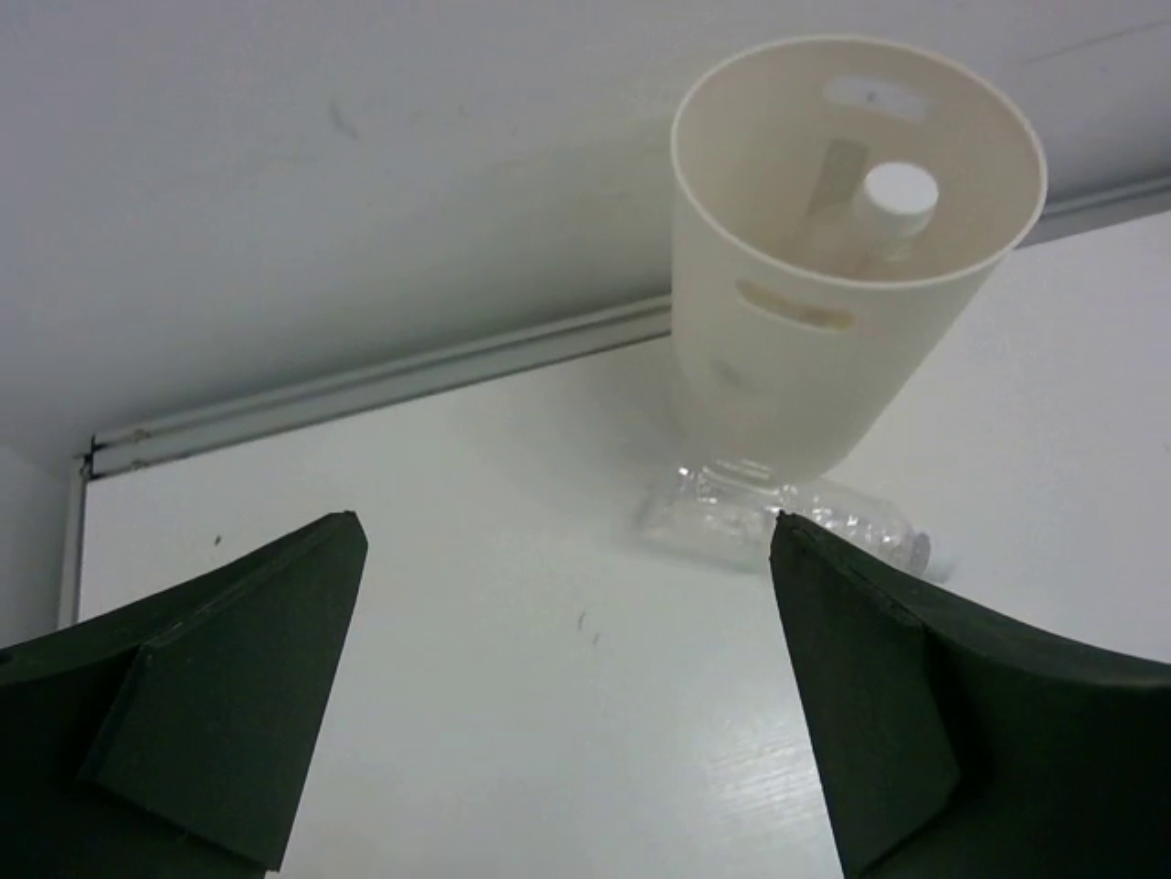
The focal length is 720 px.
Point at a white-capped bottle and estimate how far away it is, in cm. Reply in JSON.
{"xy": [864, 238], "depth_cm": 38.7}
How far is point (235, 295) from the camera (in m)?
0.55
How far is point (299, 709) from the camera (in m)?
0.12
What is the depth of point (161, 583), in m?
0.53
